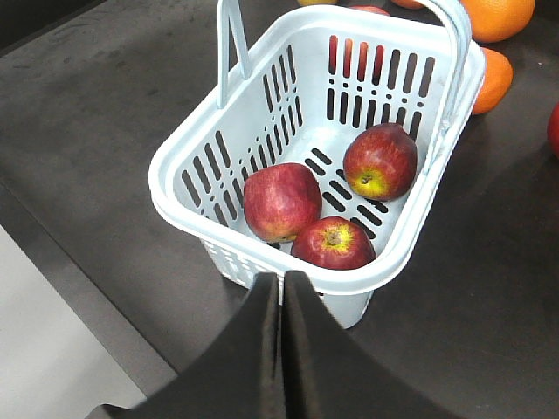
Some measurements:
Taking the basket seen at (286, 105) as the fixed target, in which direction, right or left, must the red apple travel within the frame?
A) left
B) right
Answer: A
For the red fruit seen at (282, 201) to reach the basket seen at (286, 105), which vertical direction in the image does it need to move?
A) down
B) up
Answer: B
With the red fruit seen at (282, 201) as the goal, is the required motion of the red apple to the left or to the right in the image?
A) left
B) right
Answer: A
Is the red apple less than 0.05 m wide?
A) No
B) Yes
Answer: A
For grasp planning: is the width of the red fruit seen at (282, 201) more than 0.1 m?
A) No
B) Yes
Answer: A
